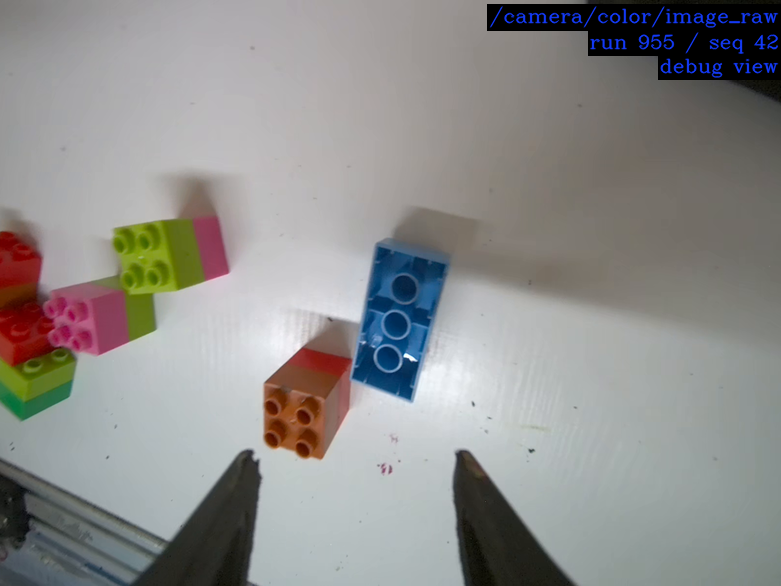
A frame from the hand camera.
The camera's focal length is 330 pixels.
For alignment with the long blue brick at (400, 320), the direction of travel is right.
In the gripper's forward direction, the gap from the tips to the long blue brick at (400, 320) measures 6 cm.
